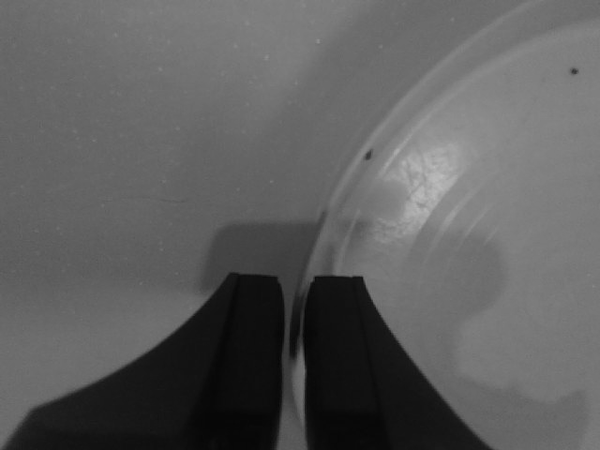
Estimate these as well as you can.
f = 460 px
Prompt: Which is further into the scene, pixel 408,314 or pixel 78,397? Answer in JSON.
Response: {"estimate": "pixel 408,314"}

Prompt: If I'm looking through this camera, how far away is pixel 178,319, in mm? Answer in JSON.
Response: {"estimate_mm": 133}

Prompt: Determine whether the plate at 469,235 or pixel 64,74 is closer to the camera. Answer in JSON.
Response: {"estimate": "pixel 64,74"}

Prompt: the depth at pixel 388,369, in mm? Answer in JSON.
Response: {"estimate_mm": 81}

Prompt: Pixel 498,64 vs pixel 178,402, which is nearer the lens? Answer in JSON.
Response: {"estimate": "pixel 178,402"}

